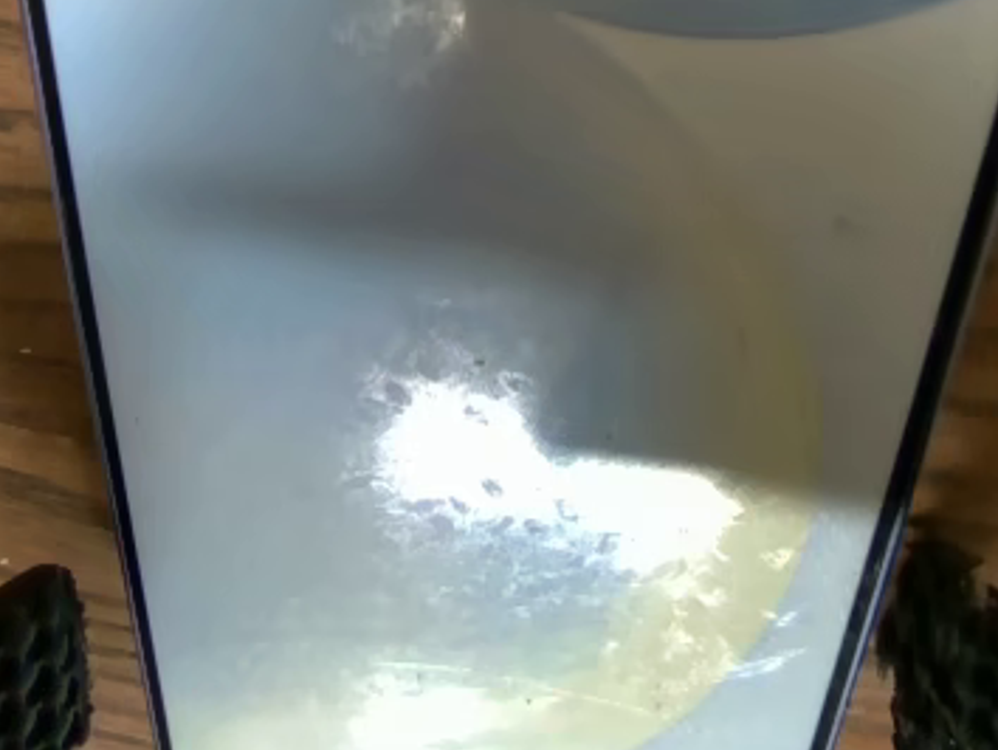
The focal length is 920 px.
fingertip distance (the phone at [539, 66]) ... 5.7 centimeters
